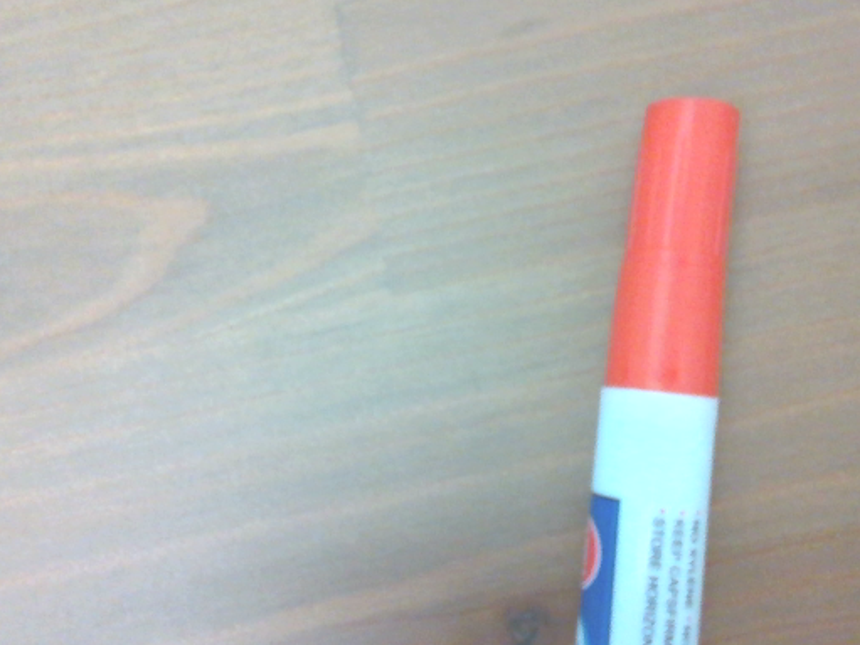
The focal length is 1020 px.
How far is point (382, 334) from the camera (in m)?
0.149
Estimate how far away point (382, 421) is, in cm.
14.9
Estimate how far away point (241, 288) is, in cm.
15.0
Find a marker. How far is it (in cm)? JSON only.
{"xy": [638, 627], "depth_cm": 12.8}
